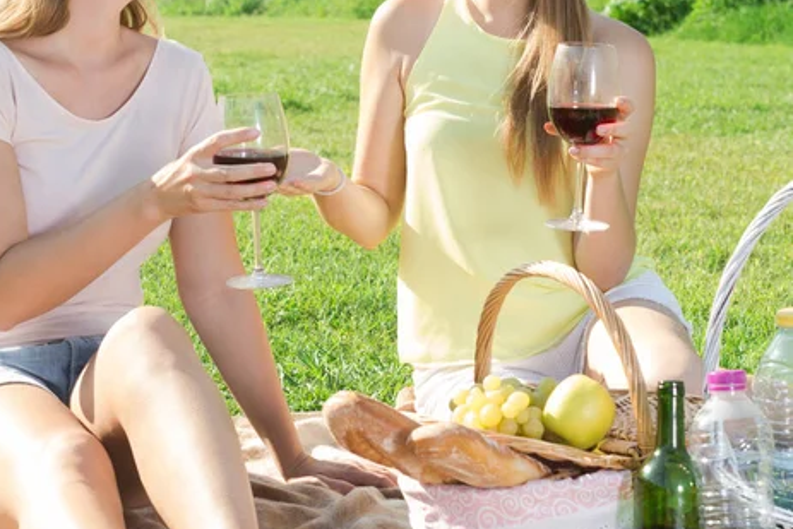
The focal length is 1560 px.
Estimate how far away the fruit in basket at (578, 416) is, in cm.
249.8
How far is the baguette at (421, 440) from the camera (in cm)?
239.6
